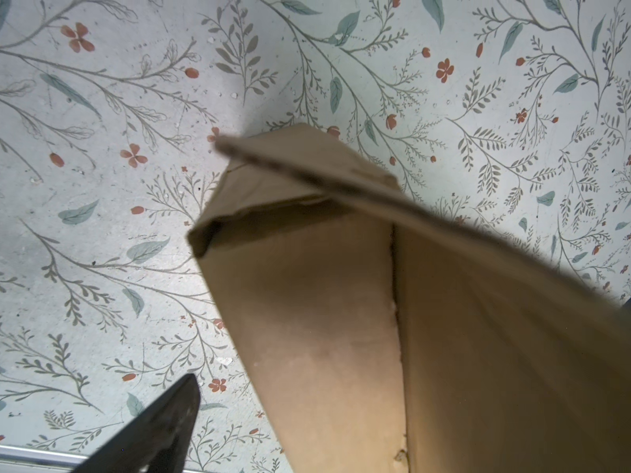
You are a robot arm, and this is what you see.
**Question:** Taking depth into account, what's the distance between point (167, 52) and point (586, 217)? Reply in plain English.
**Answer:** Approximately 509 mm.

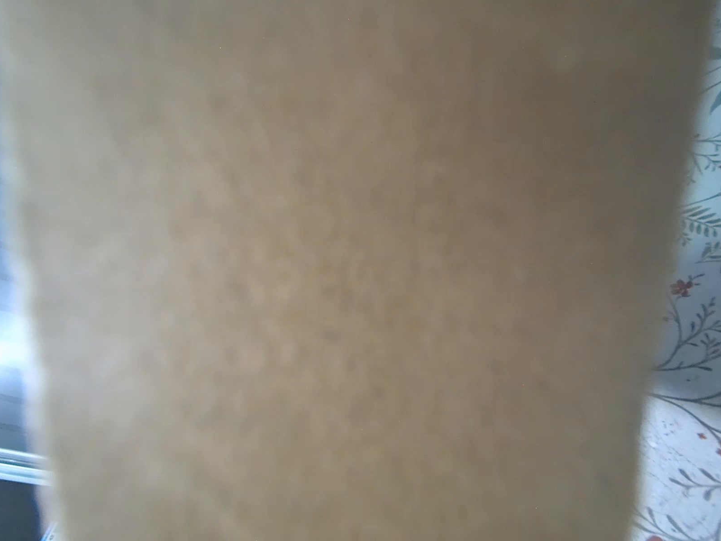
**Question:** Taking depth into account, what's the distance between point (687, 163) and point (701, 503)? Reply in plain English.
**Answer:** Approximately 248 mm.

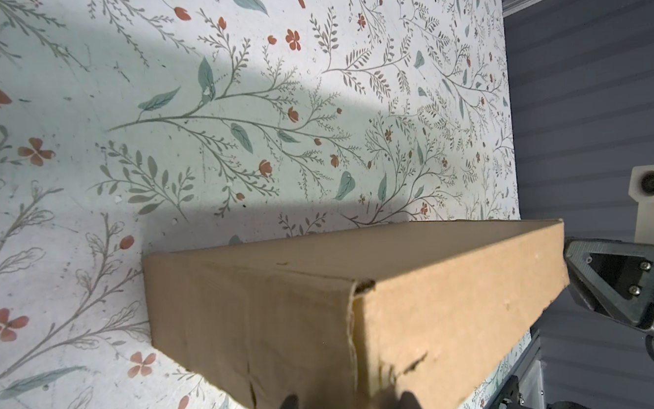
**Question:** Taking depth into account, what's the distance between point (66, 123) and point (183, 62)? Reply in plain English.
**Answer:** Approximately 76 mm.

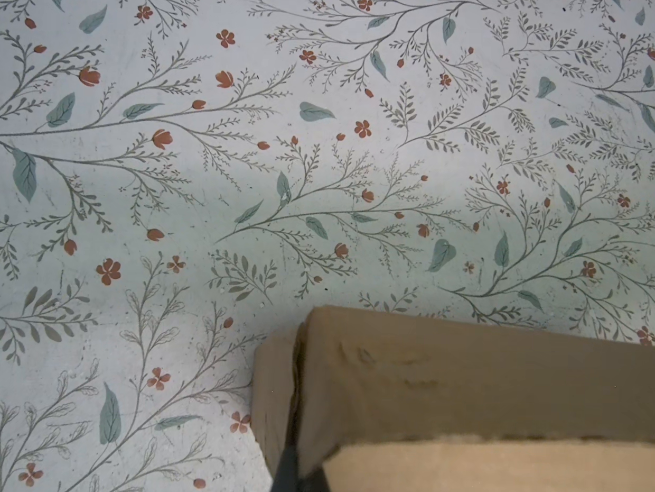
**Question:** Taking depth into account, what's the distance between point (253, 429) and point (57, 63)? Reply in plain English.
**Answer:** Approximately 301 mm.

